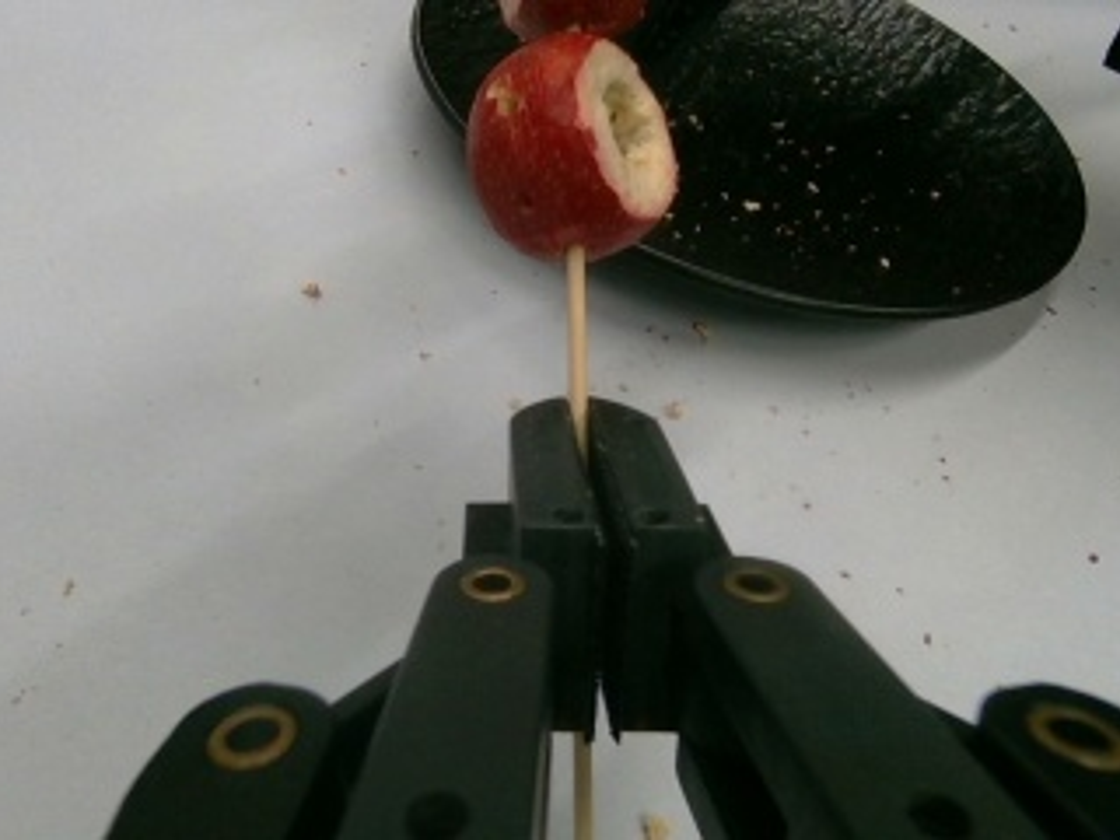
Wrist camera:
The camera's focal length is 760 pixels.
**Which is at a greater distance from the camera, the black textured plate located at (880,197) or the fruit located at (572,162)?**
black textured plate

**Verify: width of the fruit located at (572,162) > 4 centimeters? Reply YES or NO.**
NO

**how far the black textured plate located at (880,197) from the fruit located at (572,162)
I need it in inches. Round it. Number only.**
7

